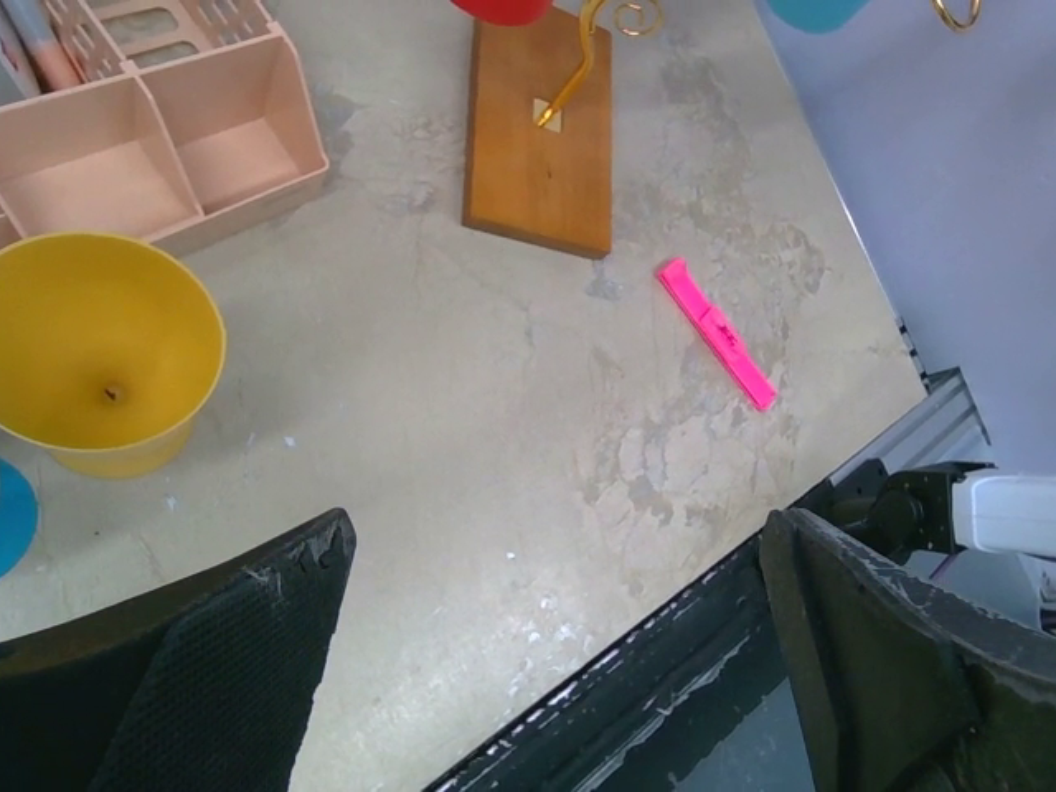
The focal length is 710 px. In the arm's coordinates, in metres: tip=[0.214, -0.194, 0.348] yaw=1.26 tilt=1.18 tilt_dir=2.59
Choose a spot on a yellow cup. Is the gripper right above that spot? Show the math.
Yellow cup: pixel (81, 325)
Going straight down, the gripper lands at: (310, 578)
Offset right in the image ≈ -0.122 m
Offset up in the image ≈ 0.099 m
Image right, in the arm's axes = (cos(yaw), sin(yaw)) = (cos(1.26), sin(1.26)) = (0.306, 0.952)
Image up, in the arm's axes = (-sin(yaw), cos(yaw)) = (-0.952, 0.306)
Move = offset right × image right + offset up × image up = -0.122 × (0.306, 0.952) + 0.099 × (-0.952, 0.306) = (-0.132, -0.086) m
New position = tip + move = (0.214, -0.194) + (-0.132, -0.086) = (0.082, -0.280) m
Distance to move = √((-0.132)² + (-0.086)²) = 0.158 m
Lined up (within 0.02 m)? 0.158 ≥ 0.02, so no
